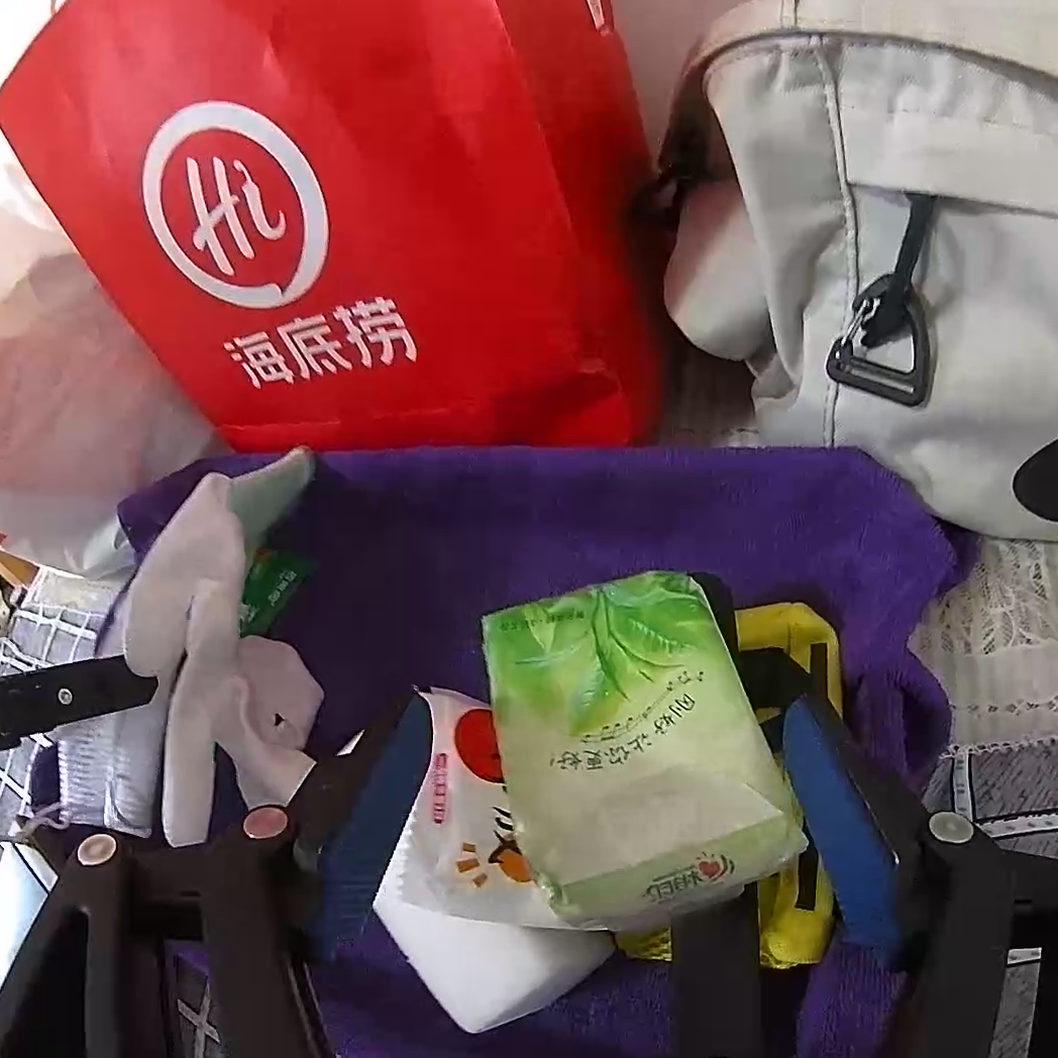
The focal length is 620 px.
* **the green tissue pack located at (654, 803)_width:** 5.4 centimetres
